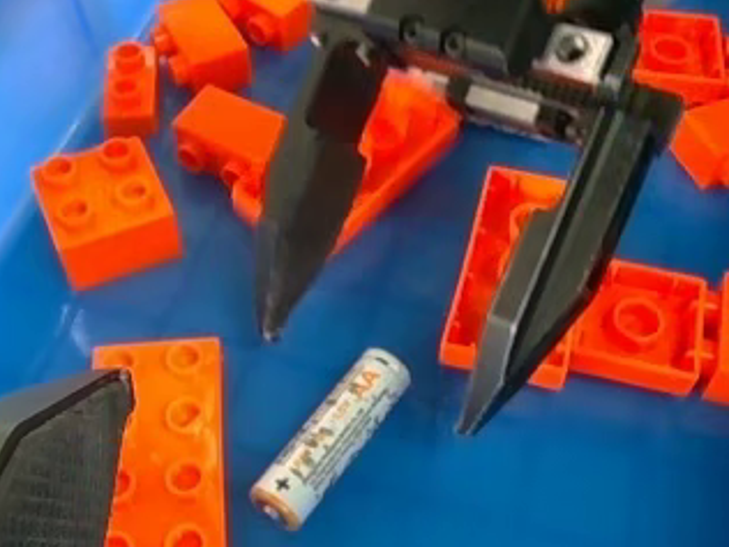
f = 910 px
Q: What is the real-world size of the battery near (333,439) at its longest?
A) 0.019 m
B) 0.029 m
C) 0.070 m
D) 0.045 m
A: D)
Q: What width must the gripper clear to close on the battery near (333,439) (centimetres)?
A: 1.3 cm
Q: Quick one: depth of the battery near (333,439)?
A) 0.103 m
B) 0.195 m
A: B)
